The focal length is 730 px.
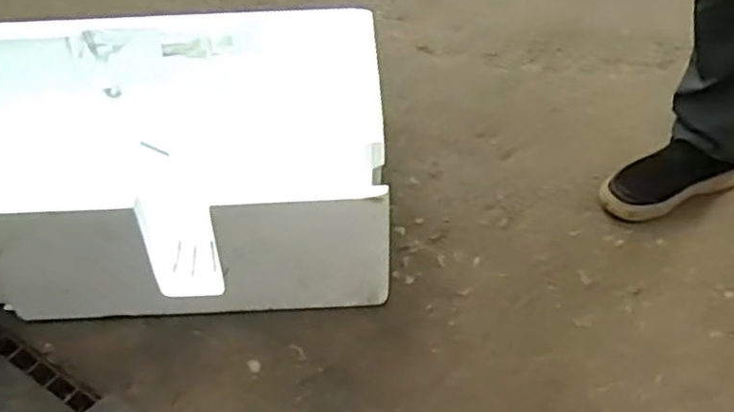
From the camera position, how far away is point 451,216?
124.8 centimetres

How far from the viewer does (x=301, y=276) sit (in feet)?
3.376

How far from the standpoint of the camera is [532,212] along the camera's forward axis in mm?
1242

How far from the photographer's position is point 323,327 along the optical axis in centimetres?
106.2

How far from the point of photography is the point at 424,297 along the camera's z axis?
1.096 metres

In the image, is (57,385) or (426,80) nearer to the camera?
(57,385)

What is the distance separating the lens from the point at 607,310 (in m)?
1.067

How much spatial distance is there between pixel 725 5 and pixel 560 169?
0.387 metres

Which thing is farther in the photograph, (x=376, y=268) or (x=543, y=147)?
(x=543, y=147)

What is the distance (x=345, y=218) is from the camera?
973 millimetres

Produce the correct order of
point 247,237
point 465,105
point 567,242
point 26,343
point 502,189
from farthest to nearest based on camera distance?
1. point 465,105
2. point 502,189
3. point 567,242
4. point 26,343
5. point 247,237

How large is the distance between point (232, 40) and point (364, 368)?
26.45 inches

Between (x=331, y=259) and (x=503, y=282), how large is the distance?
0.916 ft

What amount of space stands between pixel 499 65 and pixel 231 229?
89.2 cm

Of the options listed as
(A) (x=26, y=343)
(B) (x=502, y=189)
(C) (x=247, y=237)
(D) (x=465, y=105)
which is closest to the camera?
(C) (x=247, y=237)

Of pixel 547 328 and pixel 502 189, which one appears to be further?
pixel 502 189

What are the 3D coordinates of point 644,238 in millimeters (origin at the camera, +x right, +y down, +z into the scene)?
(448, 53, 1172)

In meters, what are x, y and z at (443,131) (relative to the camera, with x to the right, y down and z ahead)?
(0.153, -0.149, 1.472)

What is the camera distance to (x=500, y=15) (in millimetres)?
1798

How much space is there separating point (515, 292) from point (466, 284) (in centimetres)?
7.5

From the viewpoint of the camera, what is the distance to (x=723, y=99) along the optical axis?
1.135m

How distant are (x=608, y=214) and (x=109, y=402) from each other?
2.713ft

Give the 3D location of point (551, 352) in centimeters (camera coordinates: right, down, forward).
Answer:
(25.9, 20.6, 100.9)
